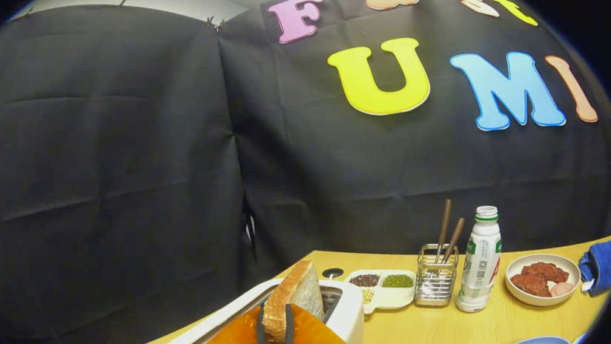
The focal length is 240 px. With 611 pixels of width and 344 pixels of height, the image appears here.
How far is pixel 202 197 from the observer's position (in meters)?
0.796

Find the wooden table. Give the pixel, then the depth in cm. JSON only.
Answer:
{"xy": [429, 339], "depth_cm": 24.6}

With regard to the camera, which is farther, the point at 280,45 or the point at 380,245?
the point at 280,45

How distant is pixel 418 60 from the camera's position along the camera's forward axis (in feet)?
2.196

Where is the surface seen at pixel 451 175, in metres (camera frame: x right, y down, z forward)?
(0.432, -0.009, 0.624)

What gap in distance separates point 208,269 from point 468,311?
2.594 feet

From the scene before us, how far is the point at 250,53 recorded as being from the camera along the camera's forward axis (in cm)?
101.4

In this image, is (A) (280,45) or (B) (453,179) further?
(A) (280,45)

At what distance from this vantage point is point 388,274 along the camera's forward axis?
47.7 centimetres

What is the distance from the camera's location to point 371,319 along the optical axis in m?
0.334

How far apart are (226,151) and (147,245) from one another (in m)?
0.519

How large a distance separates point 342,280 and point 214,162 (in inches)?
26.11

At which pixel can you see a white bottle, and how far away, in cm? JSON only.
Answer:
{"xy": [479, 259], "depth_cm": 28.0}

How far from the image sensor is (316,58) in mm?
856

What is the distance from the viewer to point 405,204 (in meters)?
0.684

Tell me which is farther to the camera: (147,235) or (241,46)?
(241,46)

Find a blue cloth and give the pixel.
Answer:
(603, 264)

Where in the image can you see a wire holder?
(435, 278)

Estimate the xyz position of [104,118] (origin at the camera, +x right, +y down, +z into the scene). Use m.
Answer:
(-0.597, -0.230, 0.543)

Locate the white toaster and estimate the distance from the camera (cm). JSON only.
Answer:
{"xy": [345, 315], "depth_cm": 15.5}

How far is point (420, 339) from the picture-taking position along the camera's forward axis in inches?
10.00

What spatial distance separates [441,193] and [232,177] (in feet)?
2.481
